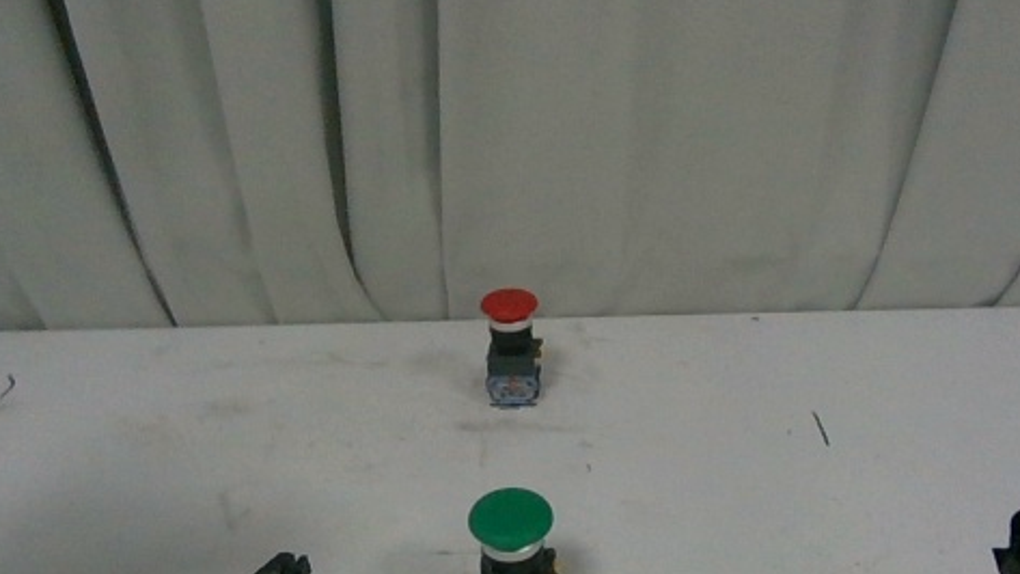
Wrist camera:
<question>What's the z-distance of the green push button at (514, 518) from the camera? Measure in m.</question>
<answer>0.384 m</answer>
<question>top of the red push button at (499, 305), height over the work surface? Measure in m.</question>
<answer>0.077 m</answer>
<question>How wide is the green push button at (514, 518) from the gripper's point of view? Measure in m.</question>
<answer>0.037 m</answer>
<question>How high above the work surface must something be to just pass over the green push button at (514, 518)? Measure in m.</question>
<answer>0.078 m</answer>
